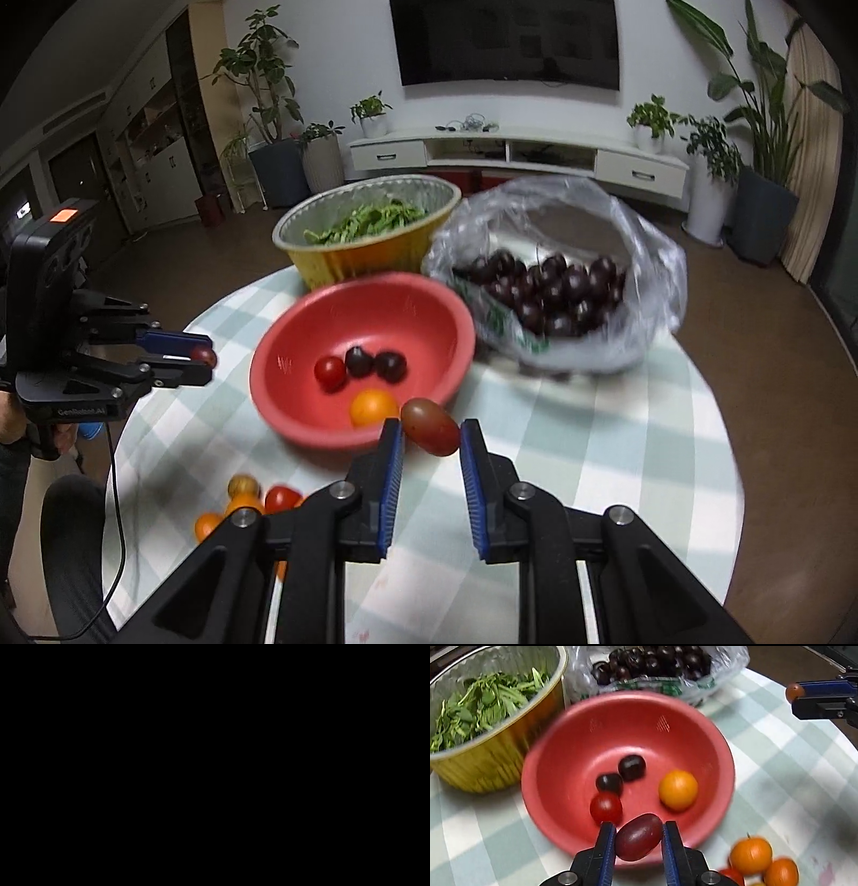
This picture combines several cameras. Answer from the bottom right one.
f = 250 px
What's the orange fruit seen at (x=678, y=790)'s width? Use a full sentence. The breadth of the orange fruit seen at (x=678, y=790) is about 1.5 inches.
Measure how far the red bowl seen at (x=580, y=749) and the dark red oval tomato seen at (x=639, y=837) are from each other. Use a full sentence. Going straight from the red bowl seen at (x=580, y=749) to the dark red oval tomato seen at (x=639, y=837) covers 7.5 inches.
Identify whichever of the red bowl seen at (x=580, y=749) and the dark red oval tomato seen at (x=639, y=837) lies farther from the camera. Use a full sentence. Of the red bowl seen at (x=580, y=749) and the dark red oval tomato seen at (x=639, y=837), the one sitting further away is the red bowl.
